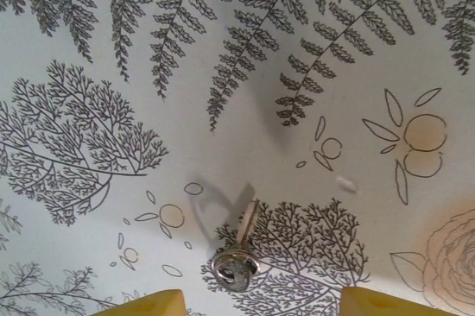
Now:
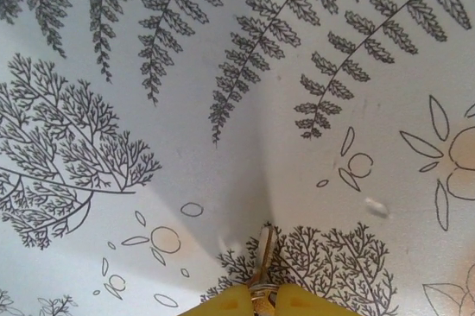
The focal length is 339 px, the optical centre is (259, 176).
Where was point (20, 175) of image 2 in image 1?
[52, 161]
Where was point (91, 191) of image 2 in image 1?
[111, 174]
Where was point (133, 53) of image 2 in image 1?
[146, 58]
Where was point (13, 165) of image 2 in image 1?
[47, 152]
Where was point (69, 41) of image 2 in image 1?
[95, 49]
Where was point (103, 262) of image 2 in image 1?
[119, 236]
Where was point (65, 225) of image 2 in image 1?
[88, 204]
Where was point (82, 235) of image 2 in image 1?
[102, 212]
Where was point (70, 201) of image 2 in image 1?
[93, 183]
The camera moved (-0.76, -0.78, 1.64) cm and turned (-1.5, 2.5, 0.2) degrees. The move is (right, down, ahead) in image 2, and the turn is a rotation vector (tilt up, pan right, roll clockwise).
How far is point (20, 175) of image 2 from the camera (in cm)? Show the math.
Match in image 1: (52, 161)
Lens distortion: small
Corrected for the turn = (52, 161) rotated by (1.5, -2.5, -0.2) degrees = (31, 152)
Disparity in y = 152 - 175 = -23 px
Pixels from centre = 152 - 176 = -24 px
Depth = (focal length * move down - pixels from centre * move ahead) / disparity = (339 * (-0.78) - (-24) * 1.64) / (-23) = (-264.42 - (-39.36)) / (-23) = -225.06 / (-23) = 9.8 cm
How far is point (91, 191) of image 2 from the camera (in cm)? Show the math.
Match in image 1: (111, 174)
Lens distortion: small
Corrected for the turn = (111, 174) rotated by (1.5, -2.5, -0.2) degrees = (93, 166)
Disparity in y = 166 - 191 = -25 px
Pixels from centre = 166 - 176 = -10 px
Depth = (focal length * move down - pixels from centre * move ahead) / disparity = (339 * (-0.78) - (-10) * 1.64) / (-25) = (-264.42 - (-16.4)) / (-25) = -248.02 / (-25) = 9.9 cm
